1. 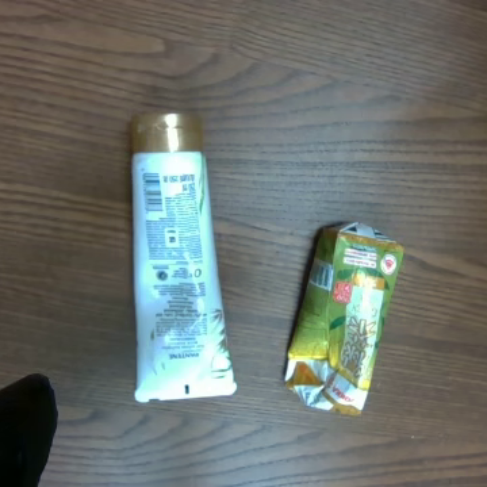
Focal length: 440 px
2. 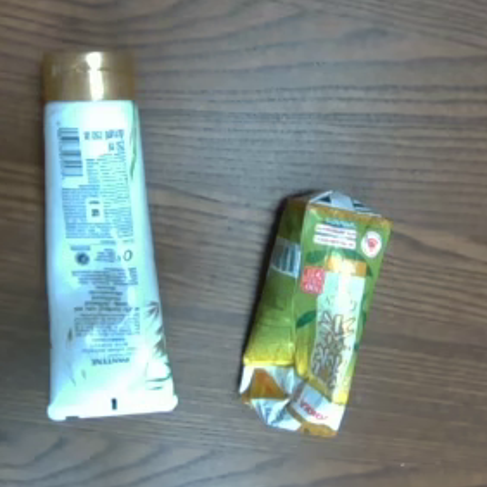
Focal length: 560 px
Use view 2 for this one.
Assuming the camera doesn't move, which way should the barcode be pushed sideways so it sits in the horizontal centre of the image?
right
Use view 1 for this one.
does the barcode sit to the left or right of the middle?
right
